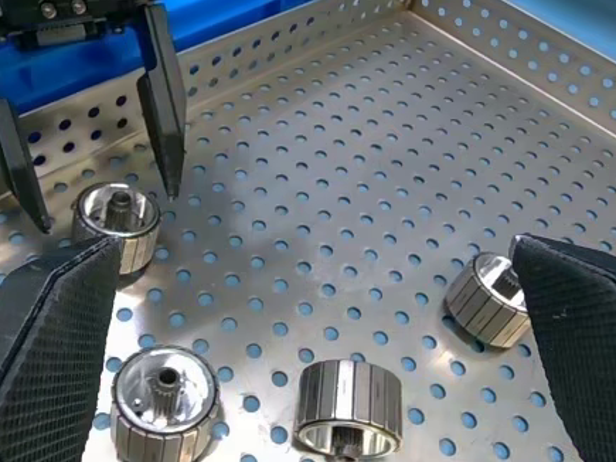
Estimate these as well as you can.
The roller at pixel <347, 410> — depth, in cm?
around 17.6 cm

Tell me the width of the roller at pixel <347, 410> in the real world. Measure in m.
around 0.034 m

